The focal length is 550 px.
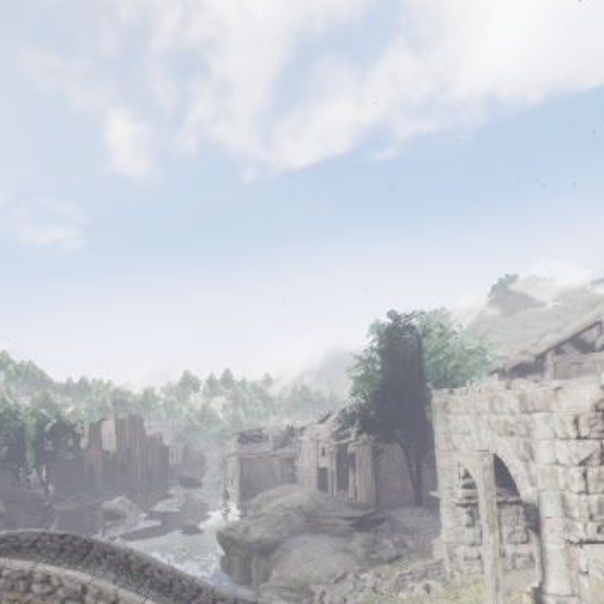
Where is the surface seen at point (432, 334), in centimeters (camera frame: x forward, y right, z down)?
(3731, 814, 254)

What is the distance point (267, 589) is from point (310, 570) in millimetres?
2732

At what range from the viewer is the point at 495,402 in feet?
54.9

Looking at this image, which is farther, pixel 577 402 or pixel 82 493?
pixel 82 493

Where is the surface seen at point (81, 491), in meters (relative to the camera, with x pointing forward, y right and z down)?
(71.96, -31.80, 27.60)

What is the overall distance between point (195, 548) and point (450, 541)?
28758 millimetres

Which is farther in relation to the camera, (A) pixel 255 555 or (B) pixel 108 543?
(A) pixel 255 555

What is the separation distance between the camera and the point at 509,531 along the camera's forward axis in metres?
18.5

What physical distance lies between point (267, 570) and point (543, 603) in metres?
17.2

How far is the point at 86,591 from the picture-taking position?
12113 mm

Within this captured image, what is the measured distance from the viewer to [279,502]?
4198 centimetres

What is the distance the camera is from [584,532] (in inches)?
514

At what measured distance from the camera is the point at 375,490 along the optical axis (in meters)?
42.0

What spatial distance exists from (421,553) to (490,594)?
34.0 feet

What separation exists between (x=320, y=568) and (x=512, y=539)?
305 inches

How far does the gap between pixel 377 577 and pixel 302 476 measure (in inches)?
1567

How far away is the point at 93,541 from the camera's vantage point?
15.7 m

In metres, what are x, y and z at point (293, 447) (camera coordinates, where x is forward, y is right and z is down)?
(75.38, -1.48, 20.97)

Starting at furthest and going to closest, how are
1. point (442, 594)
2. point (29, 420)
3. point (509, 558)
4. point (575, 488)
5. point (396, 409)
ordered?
point (29, 420) > point (396, 409) > point (509, 558) > point (442, 594) > point (575, 488)

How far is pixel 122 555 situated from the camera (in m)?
15.7

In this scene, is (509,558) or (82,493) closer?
(509,558)

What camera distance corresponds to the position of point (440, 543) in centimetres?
1893

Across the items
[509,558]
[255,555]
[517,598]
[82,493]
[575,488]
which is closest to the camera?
[575,488]
